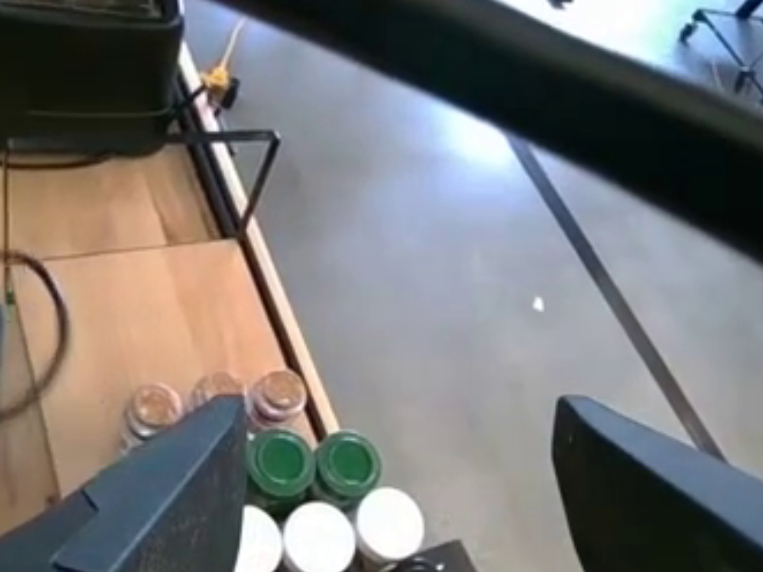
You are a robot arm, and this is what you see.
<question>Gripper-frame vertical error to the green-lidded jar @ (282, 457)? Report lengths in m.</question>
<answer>0.201 down</answer>
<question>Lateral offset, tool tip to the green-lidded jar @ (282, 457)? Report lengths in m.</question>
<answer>0.044 to the left</answer>
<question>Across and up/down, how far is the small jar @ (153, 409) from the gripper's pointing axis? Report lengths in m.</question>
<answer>0.133 to the left, 0.191 down</answer>
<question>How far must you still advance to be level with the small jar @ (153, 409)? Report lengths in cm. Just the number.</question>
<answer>34.8</answer>
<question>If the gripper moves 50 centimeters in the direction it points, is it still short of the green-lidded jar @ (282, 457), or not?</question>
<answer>no</answer>
